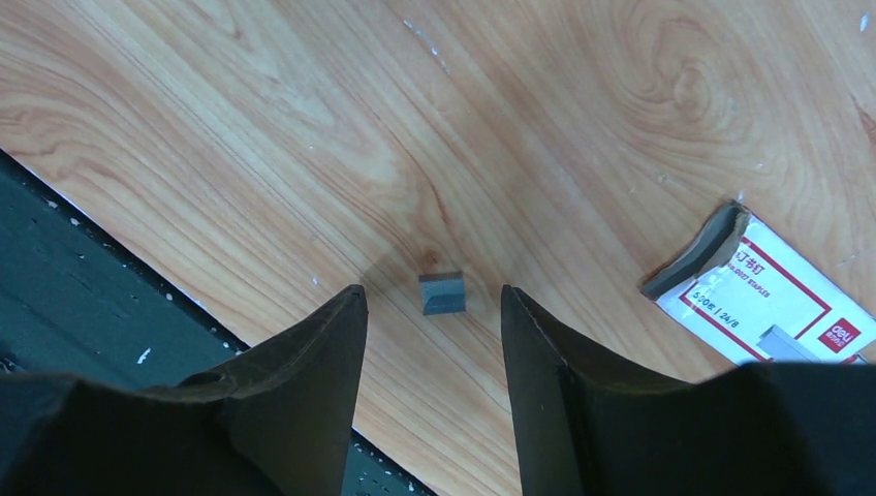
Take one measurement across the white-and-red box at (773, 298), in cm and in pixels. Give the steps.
True span ≈ 3.9 cm
Endpoints: (724, 356), (807, 260)
Apparent span = √((807 − 724)² + (356 − 260)²) = 127 px
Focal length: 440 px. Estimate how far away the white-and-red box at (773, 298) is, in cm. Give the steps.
Distance = focal length × true span / apparent span = 440 × 3.9 / 127 = 13.5 cm
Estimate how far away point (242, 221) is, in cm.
14.5
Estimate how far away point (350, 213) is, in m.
0.143
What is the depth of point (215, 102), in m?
0.132
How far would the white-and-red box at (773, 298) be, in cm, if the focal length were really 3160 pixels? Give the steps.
Distance = focal length × true span / apparent span = 3160 × 3.9 / 127 = 97.0 cm
